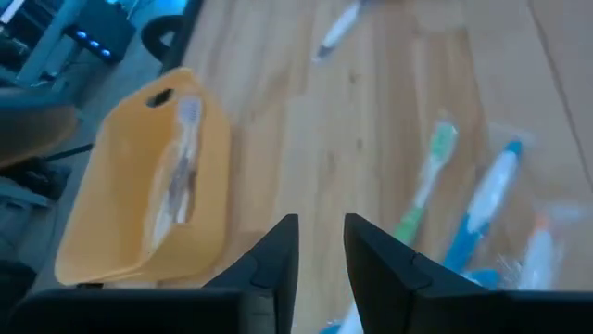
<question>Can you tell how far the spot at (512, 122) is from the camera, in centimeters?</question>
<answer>20.3 centimeters.</answer>
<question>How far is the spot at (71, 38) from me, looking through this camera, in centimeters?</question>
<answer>270.8 centimeters.</answer>
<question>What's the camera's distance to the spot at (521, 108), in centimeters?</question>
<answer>20.4 centimeters.</answer>
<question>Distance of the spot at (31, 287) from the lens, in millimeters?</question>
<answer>2086 millimeters.</answer>
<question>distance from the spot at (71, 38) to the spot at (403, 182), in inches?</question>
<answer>137.7 inches.</answer>
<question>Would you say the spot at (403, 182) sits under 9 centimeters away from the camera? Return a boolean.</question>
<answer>False</answer>
